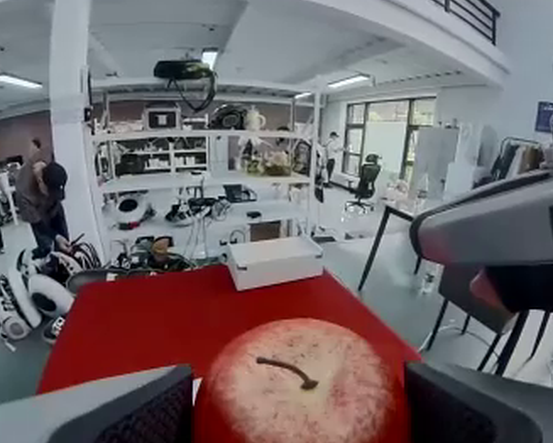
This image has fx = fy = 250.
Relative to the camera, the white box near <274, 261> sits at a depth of 0.64 meters.
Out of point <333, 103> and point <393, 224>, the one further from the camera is point <333, 103>.
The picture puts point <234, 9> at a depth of 2.55 meters.
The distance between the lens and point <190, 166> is 6.67 meters.
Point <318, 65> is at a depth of 4.49 meters.
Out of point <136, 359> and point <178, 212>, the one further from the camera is point <178, 212>.
